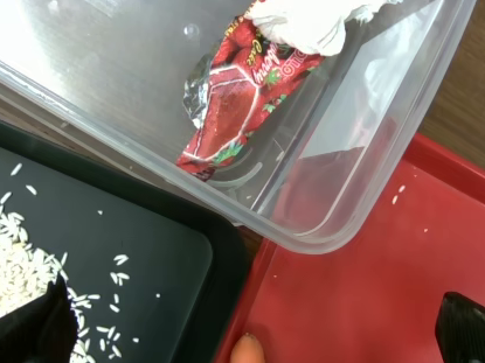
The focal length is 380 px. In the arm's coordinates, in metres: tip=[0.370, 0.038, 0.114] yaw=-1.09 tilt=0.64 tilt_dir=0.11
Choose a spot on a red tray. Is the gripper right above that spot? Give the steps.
Red tray: pixel (338, 309)
Going straight down, the gripper lands at: (196, 265)
Gap right in the picture ≈ 0.088 m
Gap up in the picture ≈ -0.028 m
Picture right, in the arm's axes = (cos(yaw), sin(yaw)) = (cos(-1.09), sin(-1.09)) = (0.462, -0.887)
Picture up, in the arm's axes = (-sin(yaw), cos(yaw)) = (0.887, 0.462)
Move = gap right × picture right + gap up × picture up = 0.088 × (0.462, -0.887) + (-0.028) × (0.887, 0.462) = (0.016, -0.091) m
Target = tip + move = (0.370, 0.038) + (0.016, -0.091) = (0.386, -0.053) m
Length of the move = √(0.016² + (-0.091)²) = 0.092 m
Lined up (within 0.02 m)? 0.092 ≥ 0.02, so no
